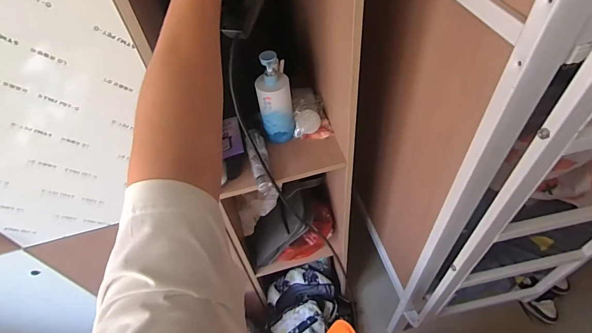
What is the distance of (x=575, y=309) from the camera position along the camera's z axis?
163.8cm

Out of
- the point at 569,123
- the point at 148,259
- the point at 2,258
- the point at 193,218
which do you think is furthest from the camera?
the point at 2,258

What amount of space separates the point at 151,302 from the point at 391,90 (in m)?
0.815

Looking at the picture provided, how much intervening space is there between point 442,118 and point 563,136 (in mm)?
260

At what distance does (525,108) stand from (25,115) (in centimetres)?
77.0

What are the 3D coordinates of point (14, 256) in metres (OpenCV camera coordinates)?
(-0.633, 0.202, 0.762)

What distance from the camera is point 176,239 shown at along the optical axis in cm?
23.6

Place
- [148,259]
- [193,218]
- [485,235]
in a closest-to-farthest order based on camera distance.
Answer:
[148,259] < [193,218] < [485,235]

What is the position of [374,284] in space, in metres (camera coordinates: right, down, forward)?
(0.391, 0.592, 1.697)

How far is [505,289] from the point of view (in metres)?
1.233

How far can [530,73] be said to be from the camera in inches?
17.60

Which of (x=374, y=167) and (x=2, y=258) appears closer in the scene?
(x=2, y=258)

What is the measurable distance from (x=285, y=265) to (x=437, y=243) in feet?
1.824

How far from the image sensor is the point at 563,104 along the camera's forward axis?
16.13 inches

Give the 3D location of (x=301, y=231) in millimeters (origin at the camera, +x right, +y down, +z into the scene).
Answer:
(19, 205, 1066)

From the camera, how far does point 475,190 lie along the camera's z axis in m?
0.671

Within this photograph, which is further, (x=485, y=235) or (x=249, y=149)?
(x=249, y=149)

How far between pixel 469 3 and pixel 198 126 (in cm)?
48.1

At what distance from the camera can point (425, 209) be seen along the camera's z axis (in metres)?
0.885

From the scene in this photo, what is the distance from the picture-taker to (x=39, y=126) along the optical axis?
1.814 ft

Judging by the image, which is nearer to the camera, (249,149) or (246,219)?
(249,149)

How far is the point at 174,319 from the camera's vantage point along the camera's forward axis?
0.706 feet

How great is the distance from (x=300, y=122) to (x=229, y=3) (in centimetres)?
51.7
